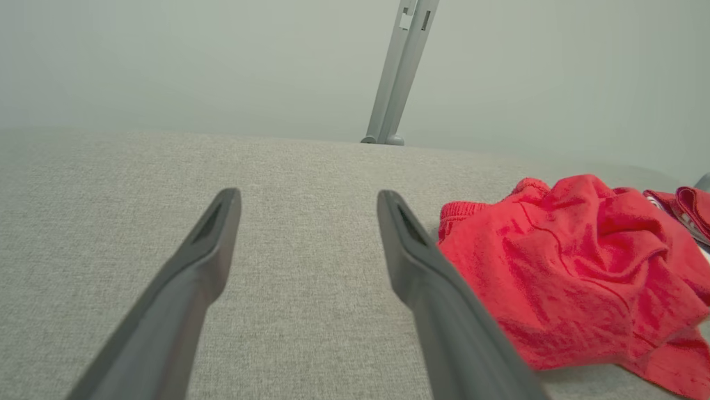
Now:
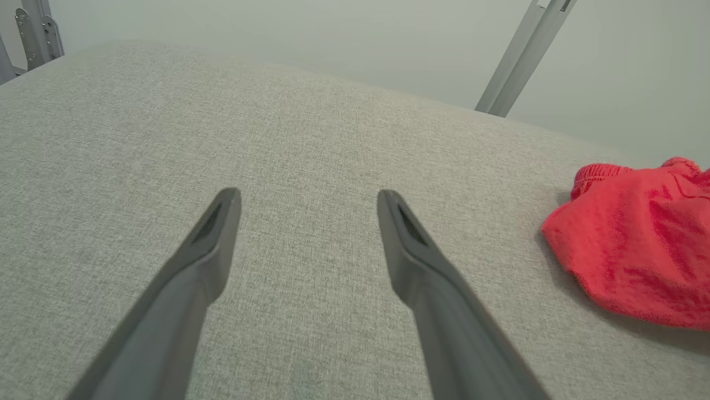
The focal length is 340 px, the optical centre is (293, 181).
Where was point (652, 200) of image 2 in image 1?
[505, 237]
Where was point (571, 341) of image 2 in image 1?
out of view
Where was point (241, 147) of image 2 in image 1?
[83, 263]
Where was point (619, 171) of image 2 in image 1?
[474, 206]
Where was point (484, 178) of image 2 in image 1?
[358, 231]
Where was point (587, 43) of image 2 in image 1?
[449, 55]
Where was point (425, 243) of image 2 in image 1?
on the gripper
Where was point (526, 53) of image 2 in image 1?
[399, 71]
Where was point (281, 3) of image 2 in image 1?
[154, 56]
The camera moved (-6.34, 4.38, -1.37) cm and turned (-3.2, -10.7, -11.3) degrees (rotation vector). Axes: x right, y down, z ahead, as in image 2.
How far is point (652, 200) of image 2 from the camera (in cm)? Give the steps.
In image 1: (505, 237)
Lens distortion: too large to triangulate
Depth by eye: about 20.8 cm
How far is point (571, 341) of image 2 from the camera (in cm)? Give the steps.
In image 1: out of view, so can't triangulate
Depth by eye: about 18.2 cm
